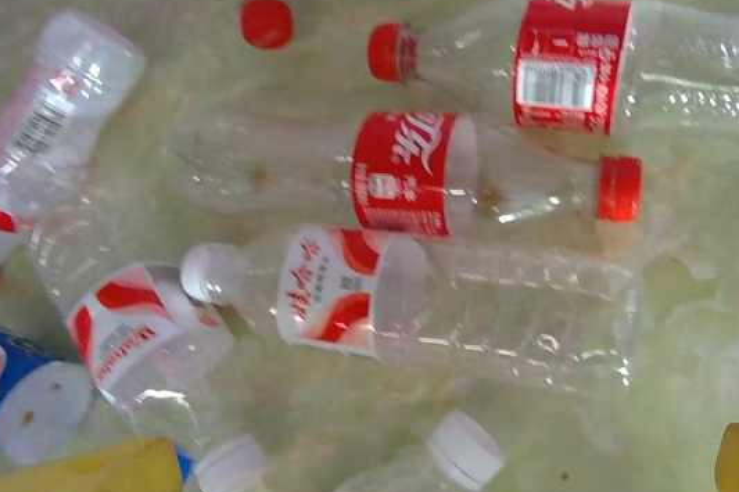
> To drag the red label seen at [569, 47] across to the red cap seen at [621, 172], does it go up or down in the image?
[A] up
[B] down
[B]
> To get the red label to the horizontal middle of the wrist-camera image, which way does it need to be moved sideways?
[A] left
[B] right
[A]
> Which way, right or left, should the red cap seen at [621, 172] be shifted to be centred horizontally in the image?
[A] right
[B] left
[B]
